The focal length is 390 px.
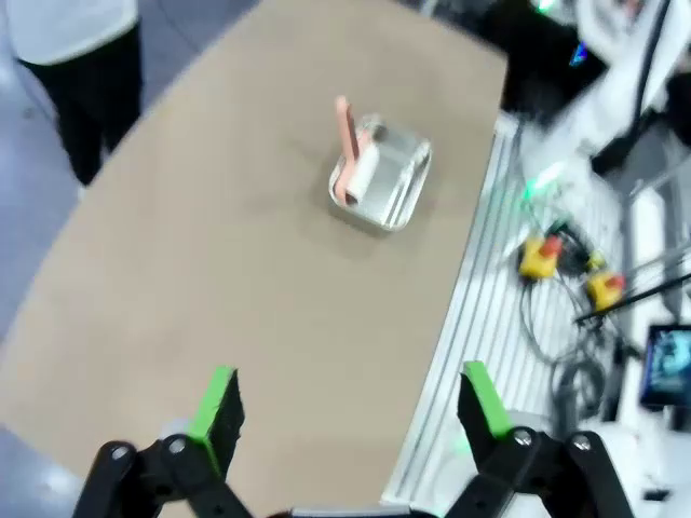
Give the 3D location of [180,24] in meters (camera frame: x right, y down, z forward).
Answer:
(-0.881, -1.298, 1.711)

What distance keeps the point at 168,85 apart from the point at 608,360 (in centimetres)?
195.4

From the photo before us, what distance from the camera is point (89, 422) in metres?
0.430

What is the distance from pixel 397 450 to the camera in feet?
1.681

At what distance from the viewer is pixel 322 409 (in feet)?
1.672

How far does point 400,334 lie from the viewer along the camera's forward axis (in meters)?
0.568

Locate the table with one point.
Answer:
(216, 271)

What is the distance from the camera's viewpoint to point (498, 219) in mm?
864

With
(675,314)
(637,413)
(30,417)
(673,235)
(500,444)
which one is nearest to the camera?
(500,444)

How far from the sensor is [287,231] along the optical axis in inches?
22.77

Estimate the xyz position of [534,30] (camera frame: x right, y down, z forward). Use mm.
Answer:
(906, -1115, 1480)

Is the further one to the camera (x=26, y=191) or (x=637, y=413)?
(x=26, y=191)

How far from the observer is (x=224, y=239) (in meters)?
0.553

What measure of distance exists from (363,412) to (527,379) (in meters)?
0.430

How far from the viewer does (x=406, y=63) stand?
2.518ft

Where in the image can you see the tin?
(380,178)

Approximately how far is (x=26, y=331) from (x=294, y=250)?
0.435m

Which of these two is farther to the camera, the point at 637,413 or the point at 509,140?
the point at 509,140

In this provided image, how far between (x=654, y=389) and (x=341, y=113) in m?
0.951
